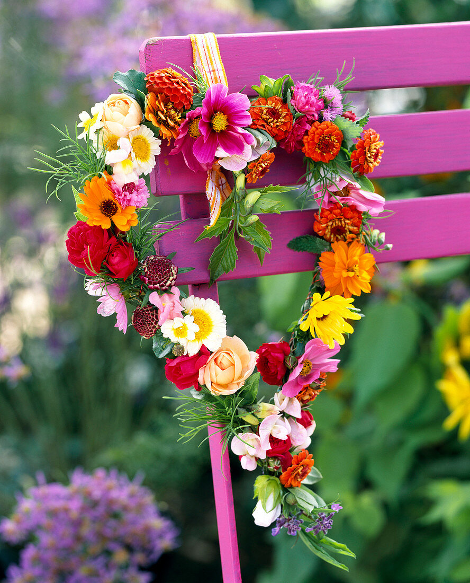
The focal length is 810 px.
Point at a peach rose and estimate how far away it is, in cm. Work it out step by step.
Position in the image: (227, 367)
Edge pixels: (209, 390), (245, 345)
Apparent size = √((245 - 209)² + (390 - 345)²) = 58 px
Real size ≈ 5.2 cm
Depth = focal length × real size / apparent size = 810 × 5.2 / 58 = 72.6 cm
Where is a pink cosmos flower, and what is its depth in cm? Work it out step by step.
Position in the image: (222, 123)
Edge pixels: (210, 162), (227, 88)
Apparent size = √((227 - 210)² + (162 - 88)²) = 76 px
Real size ≈ 6.6 cm
Depth = focal length × real size / apparent size = 810 × 6.6 / 76 = 70.3 cm
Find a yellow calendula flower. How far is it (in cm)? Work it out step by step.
Position in the image: (329, 318)
Edge pixels: (300, 328), (355, 312)
Apparent size = √((355 - 300)² + (328 - 312)²) = 57 px
Real size ≈ 5.3 cm
Depth = focal length × real size / apparent size = 810 × 5.3 / 57 = 75.3 cm
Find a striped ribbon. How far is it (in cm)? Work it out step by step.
Position in the image: (213, 76)
Edge pixels: (207, 33), (216, 221)
Apparent size = √((216 - 207)² + (221 - 33)²) = 188 px
Real size ≈ 17.1 cm
Depth = focal length × real size / apparent size = 810 × 17.1 / 188 = 73.7 cm
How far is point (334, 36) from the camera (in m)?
0.787
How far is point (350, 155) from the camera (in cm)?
75.9
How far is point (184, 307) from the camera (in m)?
0.735
